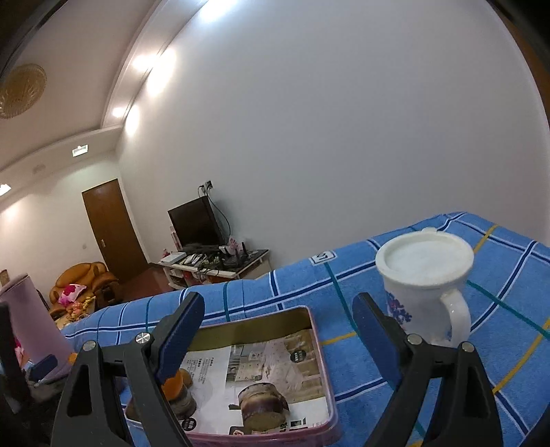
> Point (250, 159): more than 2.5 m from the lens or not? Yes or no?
no
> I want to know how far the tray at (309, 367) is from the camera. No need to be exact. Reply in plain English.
Approximately 0.2 m.
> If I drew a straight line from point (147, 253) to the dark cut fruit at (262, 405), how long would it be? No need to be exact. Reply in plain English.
Estimated: 4.5 m.
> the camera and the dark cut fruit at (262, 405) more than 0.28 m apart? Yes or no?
no
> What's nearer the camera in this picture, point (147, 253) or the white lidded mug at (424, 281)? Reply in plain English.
The white lidded mug at (424, 281) is closer to the camera.
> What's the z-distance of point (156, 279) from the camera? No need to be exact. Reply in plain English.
About 3.2 m from the camera.
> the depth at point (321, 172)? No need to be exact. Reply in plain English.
That's 1.1 m.
